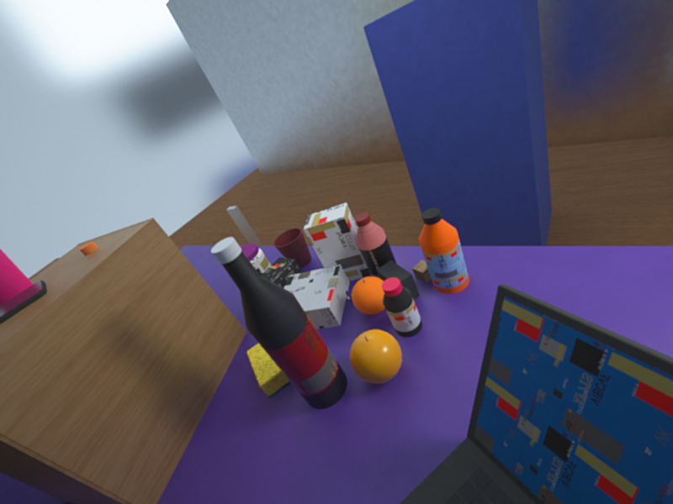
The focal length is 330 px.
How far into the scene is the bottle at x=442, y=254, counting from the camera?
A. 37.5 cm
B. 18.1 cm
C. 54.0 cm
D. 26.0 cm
C
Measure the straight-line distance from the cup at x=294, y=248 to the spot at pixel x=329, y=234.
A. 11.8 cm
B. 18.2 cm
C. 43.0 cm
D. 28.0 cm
B
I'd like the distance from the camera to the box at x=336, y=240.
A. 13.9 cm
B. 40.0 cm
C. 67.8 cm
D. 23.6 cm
C
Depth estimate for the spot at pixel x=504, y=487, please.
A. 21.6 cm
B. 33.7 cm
B
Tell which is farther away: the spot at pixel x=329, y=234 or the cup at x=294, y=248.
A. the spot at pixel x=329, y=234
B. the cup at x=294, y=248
B
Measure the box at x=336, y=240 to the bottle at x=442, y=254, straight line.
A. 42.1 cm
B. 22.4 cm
B
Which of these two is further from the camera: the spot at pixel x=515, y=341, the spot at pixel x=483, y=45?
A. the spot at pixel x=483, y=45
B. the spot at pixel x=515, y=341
A
